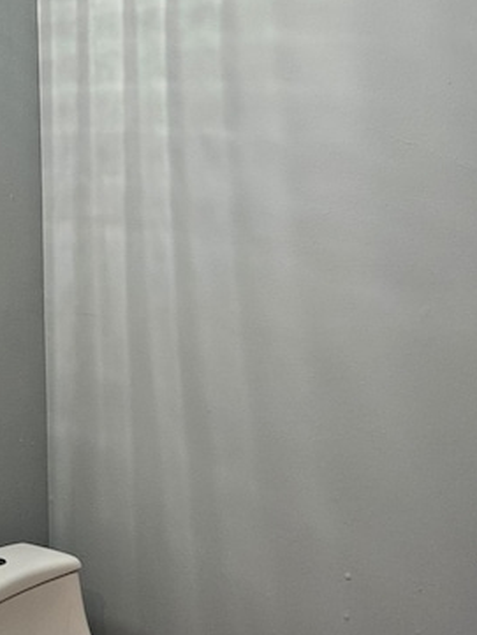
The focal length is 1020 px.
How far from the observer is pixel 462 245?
1.83m

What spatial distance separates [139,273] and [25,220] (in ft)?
0.95

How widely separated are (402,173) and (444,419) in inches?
17.5

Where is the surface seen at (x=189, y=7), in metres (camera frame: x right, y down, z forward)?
(-0.10, -0.61, 2.06)

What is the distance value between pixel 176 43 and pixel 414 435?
903mm

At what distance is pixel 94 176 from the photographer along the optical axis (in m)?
2.19

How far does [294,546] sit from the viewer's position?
79.2 inches

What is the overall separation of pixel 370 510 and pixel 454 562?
0.58 ft

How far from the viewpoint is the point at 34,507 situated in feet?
7.40

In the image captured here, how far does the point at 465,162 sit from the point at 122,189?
2.35ft

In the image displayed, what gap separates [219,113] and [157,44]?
20 cm

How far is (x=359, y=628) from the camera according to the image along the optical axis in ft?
6.42

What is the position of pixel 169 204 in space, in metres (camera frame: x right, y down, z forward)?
(-0.14, -0.23, 2.11)

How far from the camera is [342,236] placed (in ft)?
6.34

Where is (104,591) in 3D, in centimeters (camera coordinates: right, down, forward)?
(-30, 62, 225)

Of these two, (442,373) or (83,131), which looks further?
(83,131)

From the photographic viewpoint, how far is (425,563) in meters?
1.89

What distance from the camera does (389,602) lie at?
1924 millimetres

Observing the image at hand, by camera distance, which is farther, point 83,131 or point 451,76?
point 83,131

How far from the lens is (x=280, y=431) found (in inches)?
79.2
